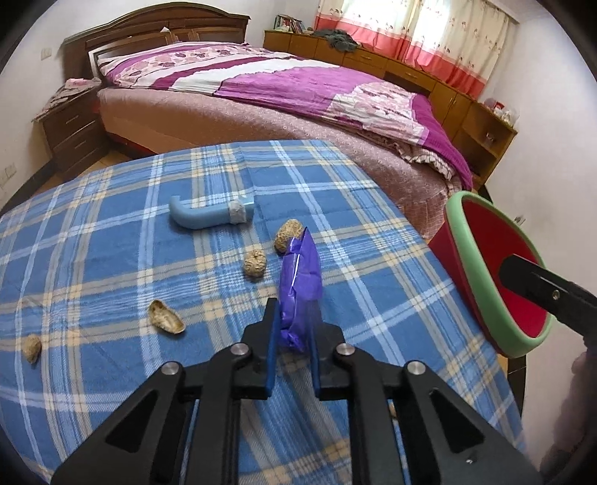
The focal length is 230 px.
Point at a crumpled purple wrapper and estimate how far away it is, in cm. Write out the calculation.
Location: (299, 283)
Opposite edges: (278, 288), (322, 290)
Apparent size = sqrt((322 - 278)**2 + (290 - 288)**2) = 44 px
True size ~ 2.6 cm
Distance from the camera = focal length * true size / apparent size = 230 * 2.6 / 44 = 13.6 cm
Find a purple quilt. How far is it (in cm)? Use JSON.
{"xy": [298, 89], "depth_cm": 60.2}
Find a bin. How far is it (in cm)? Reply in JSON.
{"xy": [485, 238], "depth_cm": 30.1}
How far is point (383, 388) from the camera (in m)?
0.058
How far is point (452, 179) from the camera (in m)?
0.514
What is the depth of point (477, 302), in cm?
16.2
